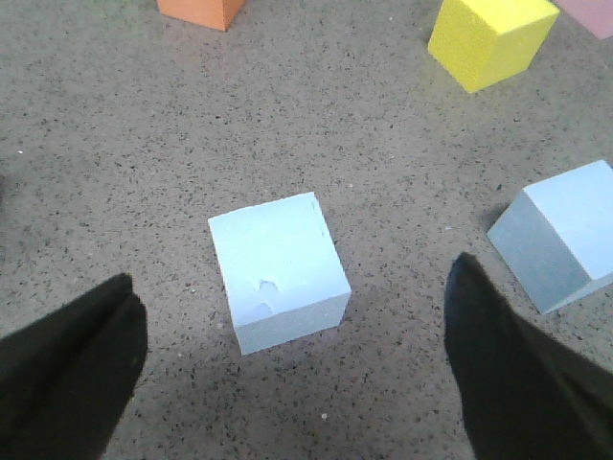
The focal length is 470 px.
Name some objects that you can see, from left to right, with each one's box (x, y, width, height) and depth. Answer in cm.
light blue cube: [209, 193, 142, 162]; 23.2 cm
yellow cube: [428, 0, 131, 93]; 34.9 cm
light blue cube: [488, 160, 125, 153]; 25.3 cm

